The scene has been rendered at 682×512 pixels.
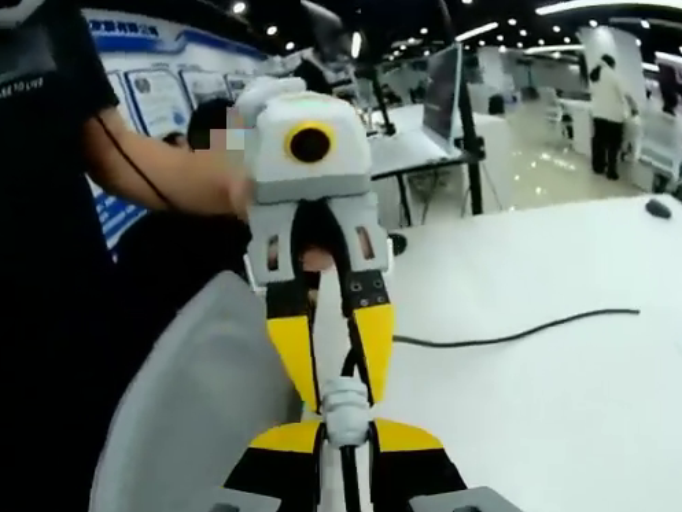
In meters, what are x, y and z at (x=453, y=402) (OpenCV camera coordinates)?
(0.129, 0.163, 0.281)

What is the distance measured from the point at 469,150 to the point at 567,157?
3.707m

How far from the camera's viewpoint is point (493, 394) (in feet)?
0.897

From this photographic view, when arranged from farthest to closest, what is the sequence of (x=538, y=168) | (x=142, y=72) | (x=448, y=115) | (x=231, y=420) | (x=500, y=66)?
(x=500, y=66) > (x=538, y=168) > (x=142, y=72) > (x=448, y=115) > (x=231, y=420)

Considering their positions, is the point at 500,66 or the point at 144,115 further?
the point at 500,66

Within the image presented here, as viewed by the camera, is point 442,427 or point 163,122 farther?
point 163,122

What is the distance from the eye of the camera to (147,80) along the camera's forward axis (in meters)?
1.532

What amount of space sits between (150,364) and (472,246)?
548mm

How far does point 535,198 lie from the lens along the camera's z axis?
7.439 ft

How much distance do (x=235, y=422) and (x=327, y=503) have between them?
0.453ft

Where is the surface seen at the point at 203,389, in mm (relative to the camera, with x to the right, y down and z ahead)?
(-152, 144, 270)

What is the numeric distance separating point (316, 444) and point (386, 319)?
0.297ft

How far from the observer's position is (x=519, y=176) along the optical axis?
269.0 cm

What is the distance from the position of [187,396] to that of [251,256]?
196 mm

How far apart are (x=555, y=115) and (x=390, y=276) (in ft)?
14.822

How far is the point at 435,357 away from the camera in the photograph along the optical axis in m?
0.343

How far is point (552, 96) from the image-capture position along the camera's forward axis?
294.7 cm

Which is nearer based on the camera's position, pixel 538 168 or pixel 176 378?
pixel 176 378

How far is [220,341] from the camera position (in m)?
0.315

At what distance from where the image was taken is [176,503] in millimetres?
165

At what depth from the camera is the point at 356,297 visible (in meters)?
0.166

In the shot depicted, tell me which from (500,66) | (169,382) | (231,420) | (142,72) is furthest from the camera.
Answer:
(500,66)

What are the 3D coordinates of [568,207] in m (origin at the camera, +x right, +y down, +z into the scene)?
(0.565, -0.134, 0.555)
